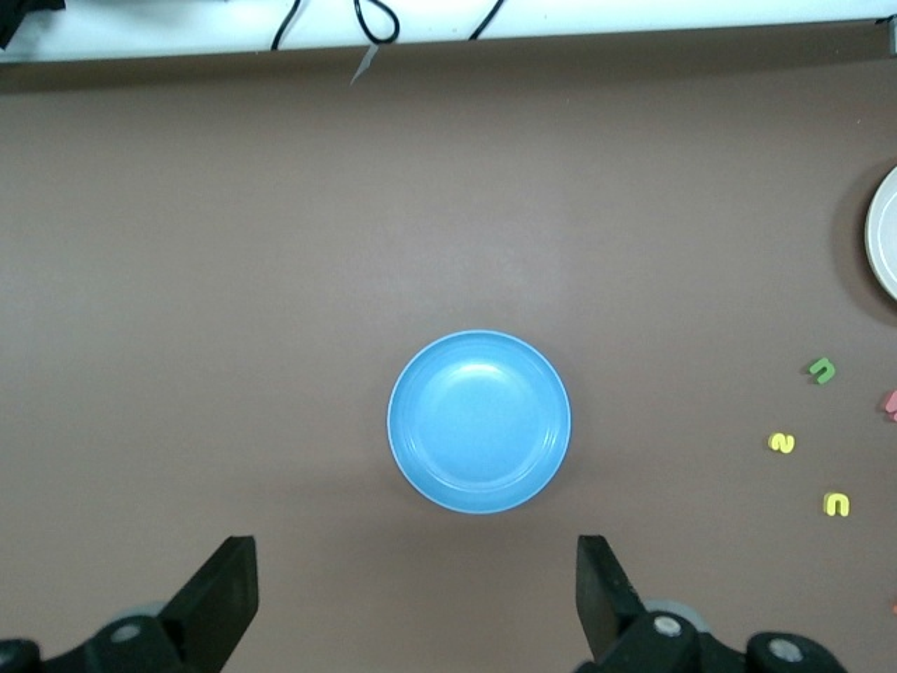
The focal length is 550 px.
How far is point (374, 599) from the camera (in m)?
0.608
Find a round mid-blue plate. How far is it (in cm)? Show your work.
Pixel: (478, 419)
Edge pixels: (414, 357), (543, 486)
Apparent size = sqrt((543 - 414)^2 + (486 - 357)^2) = 182 px
Actual size ≈ 19.7 cm
Distance from the camera = focal length * actual size / apparent size = 550 * 19.7 / 182 = 59.5 cm
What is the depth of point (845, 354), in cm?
60.4
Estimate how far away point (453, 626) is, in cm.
60.6
